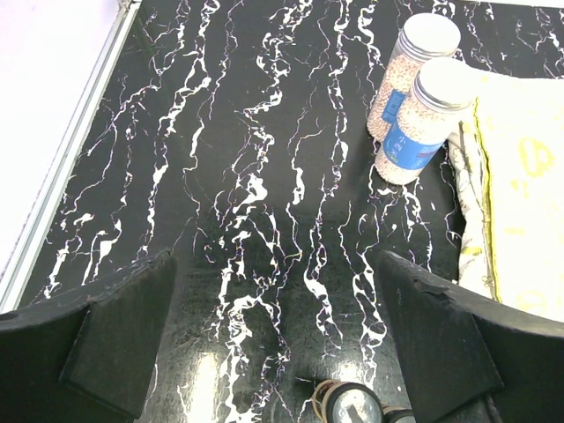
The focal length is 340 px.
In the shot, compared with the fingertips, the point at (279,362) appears lower.
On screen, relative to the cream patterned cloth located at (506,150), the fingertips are lower.
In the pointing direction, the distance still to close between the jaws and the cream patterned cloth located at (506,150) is 10.2 inches.
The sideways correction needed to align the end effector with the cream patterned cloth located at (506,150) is 11.1 inches right.
